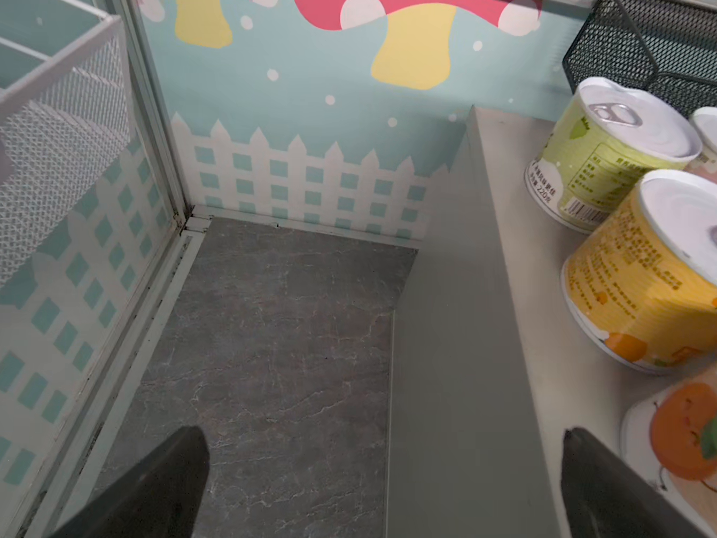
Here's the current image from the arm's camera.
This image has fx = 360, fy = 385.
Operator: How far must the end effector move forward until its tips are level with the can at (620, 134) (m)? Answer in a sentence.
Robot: The can at (620, 134) lies ahead of the gripper tips, along the gripper axis, by 0.139 metres.
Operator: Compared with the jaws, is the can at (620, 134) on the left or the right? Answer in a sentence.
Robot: Relative to the gripper, the can at (620, 134) is on the right.
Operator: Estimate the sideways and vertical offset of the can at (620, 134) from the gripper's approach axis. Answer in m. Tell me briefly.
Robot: Move 0.135 metres right and 0.050 metres up.
